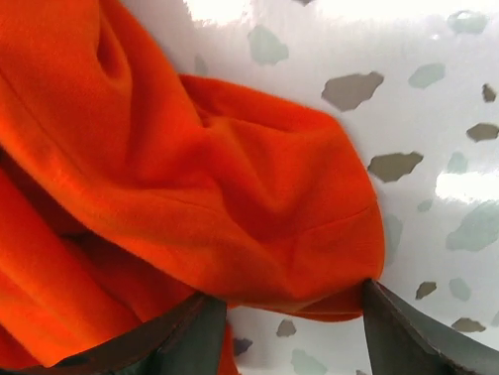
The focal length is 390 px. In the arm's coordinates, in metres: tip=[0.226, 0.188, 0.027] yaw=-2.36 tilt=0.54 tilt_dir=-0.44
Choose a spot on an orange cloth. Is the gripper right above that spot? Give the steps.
Orange cloth: at (143, 185)
Spot straight below the gripper: (293, 290)
Offset right in the image: about -0.046 m
Offset up in the image: about 0.043 m
Image right, in the arm's axes = (cos(yaw), sin(yaw)) = (cos(-2.36), sin(-2.36)) = (-0.710, -0.704)
Image up, in the arm's axes = (-sin(yaw), cos(yaw)) = (0.704, -0.710)
Move = offset right * image right + offset up * image up = -0.046 * (-0.710, -0.704) + 0.043 * (0.704, -0.710) = (0.063, 0.002) m
New position = tip + move = (0.226, 0.188) + (0.063, 0.002) = (0.289, 0.190) m
Distance to move = sqrt(0.063^2 + 0.002^2) = 0.063 m
Lined up (within 0.02 m)? 0.063 >= 0.02, so no
